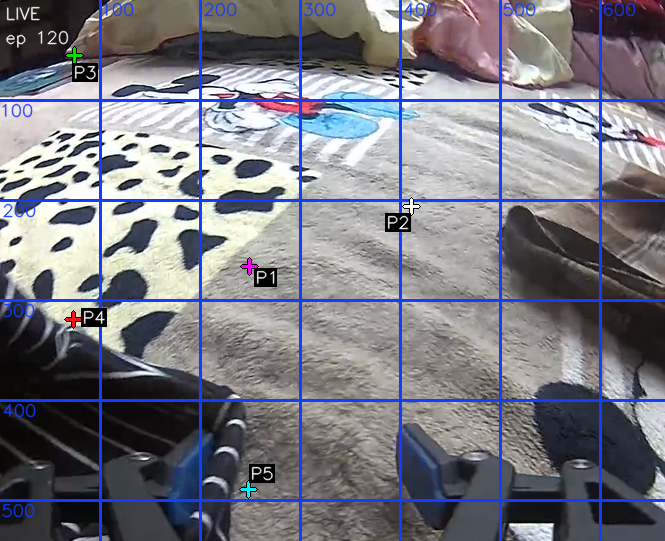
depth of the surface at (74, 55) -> around 85.9 cm
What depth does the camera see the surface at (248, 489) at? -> around 15.2 cm
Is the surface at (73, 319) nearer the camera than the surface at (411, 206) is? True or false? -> true
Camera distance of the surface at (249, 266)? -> around 25.6 cm
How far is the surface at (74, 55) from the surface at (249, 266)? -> around 91.9 cm
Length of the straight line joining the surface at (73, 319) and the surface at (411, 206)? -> around 22.2 cm
